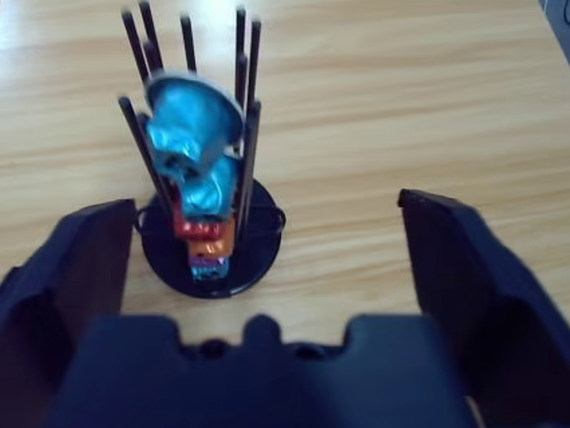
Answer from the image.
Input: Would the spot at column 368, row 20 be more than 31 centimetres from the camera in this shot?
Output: yes
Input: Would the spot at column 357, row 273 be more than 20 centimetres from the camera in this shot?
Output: yes
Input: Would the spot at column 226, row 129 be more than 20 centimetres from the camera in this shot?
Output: no
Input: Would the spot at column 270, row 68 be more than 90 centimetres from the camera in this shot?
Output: no
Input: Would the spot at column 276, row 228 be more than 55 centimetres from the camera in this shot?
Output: no
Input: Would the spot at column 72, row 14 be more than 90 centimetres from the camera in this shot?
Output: no
